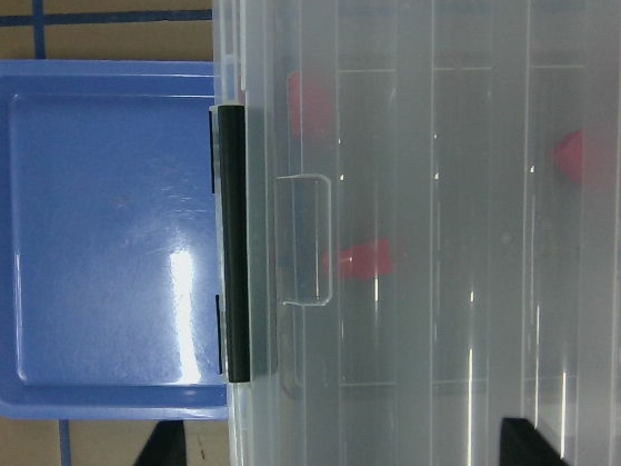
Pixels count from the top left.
Weighing the spot at [171, 370] against the spot at [543, 439] for camera distance, the nearer is the spot at [543, 439].
Seen from the camera, the spot at [119, 177] lies at a depth of 49.3 cm.
The camera is separated from the spot at [577, 459] by 31.5 cm.
From the viewpoint of this photo, the spot at [256, 414] is 33.9 cm away.
The distance between the lens and the spot at [24, 444] is 51.0 cm.
